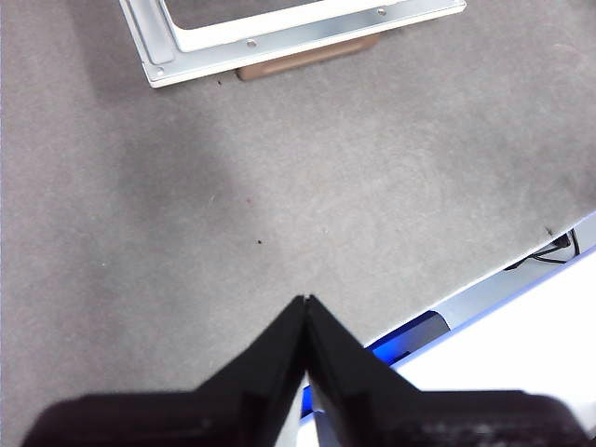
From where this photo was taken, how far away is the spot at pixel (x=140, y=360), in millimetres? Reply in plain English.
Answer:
Estimated at 306 mm.
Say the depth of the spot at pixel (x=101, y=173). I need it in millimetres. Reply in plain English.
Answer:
That's 334 mm.
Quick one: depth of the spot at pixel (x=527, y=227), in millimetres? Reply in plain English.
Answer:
It's about 391 mm away.
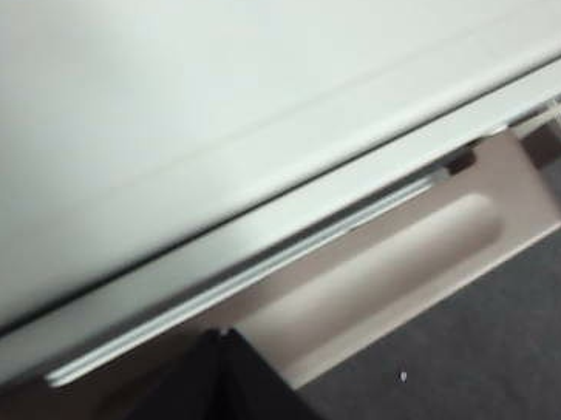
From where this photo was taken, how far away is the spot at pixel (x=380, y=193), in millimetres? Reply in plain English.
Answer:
Estimated at 126 mm.
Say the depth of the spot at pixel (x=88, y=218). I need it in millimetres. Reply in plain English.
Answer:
That's 104 mm.
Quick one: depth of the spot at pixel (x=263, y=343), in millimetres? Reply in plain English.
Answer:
It's about 132 mm away.
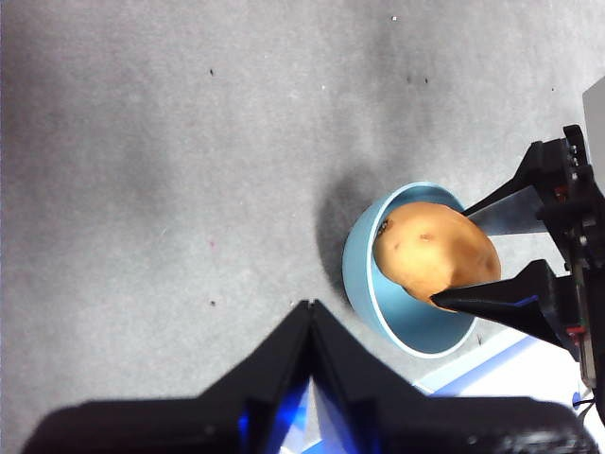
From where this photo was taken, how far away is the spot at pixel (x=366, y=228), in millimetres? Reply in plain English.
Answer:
Estimated at 280 mm.
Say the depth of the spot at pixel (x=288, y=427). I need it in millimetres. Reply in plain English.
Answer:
That's 90 mm.
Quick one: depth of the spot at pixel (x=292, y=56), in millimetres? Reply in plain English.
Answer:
It's about 315 mm away.
